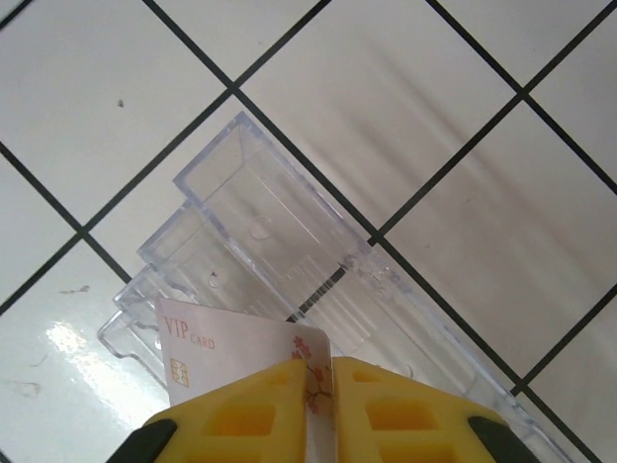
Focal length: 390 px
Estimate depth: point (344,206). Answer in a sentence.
From where the picture was taken, point (344,206) is about 7.4 inches away.

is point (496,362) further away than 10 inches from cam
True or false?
False.

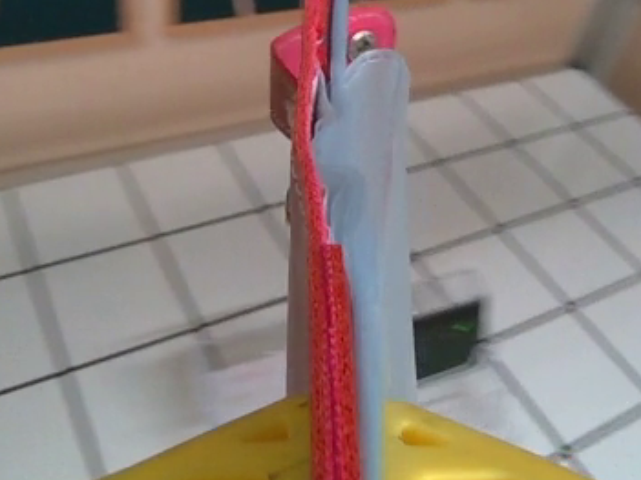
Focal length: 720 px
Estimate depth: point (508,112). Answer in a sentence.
From where the picture was taken, point (508,112) is about 32.4 inches away.

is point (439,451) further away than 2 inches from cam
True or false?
True.

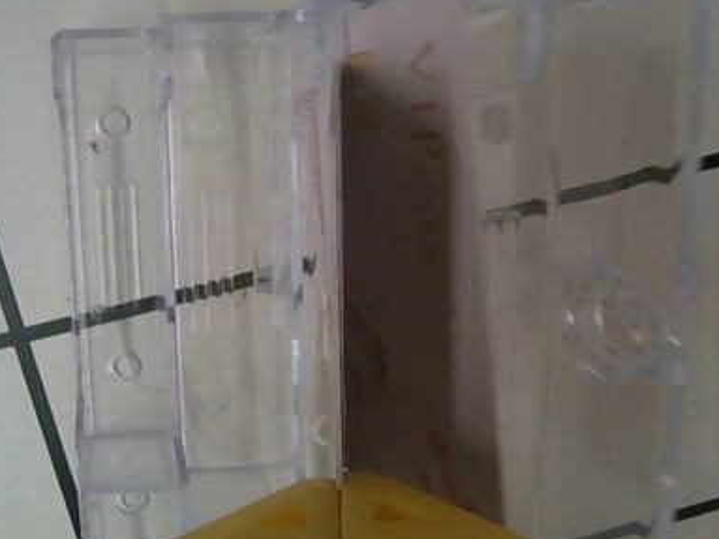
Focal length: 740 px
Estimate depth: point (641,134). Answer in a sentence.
From where the picture was taken, point (641,134) is about 7.8 inches away.

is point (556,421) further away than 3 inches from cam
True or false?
True.

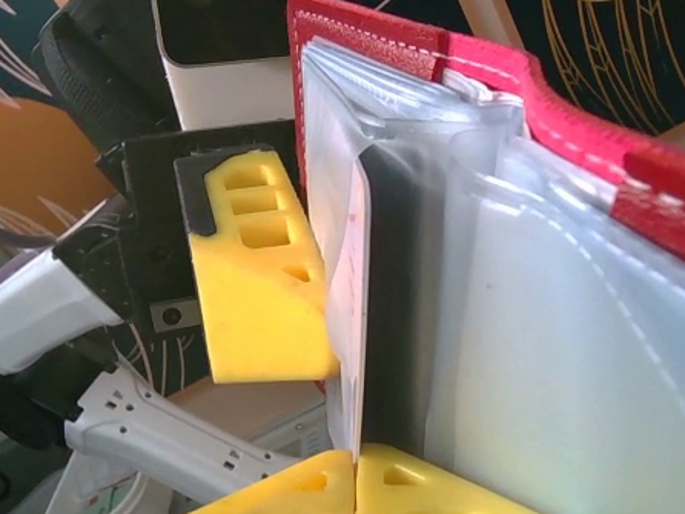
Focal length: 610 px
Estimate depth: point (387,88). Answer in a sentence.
From where the picture was taken, point (387,88) is about 3.4 inches away.

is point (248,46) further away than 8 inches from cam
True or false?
False.

